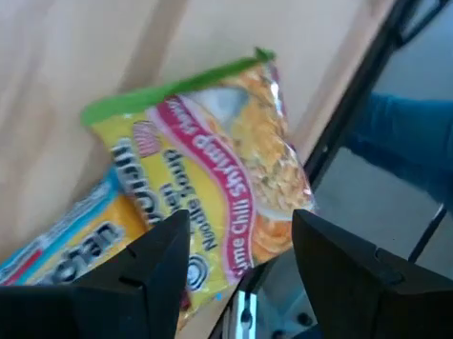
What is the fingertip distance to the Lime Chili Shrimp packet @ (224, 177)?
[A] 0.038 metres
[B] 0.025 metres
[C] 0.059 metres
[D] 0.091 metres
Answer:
C
